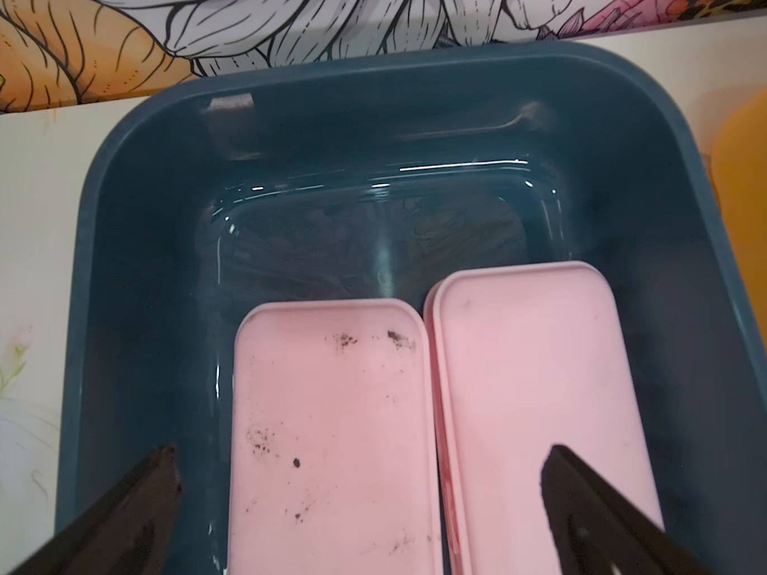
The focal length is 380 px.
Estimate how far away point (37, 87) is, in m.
0.232
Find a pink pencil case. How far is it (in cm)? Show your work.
Position in the image: (531, 372)
Opposite edges: (437, 445), (640, 422)
Size in the image = sqrt((640 - 437)**2 + (445 - 422)**2) = 204 px
Physical size ~ 9.4 cm
Depth = focal length * physical size / size in the image = 380 * 9.4 / 204 = 17.5 cm
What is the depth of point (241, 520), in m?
0.162
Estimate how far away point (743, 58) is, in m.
0.254
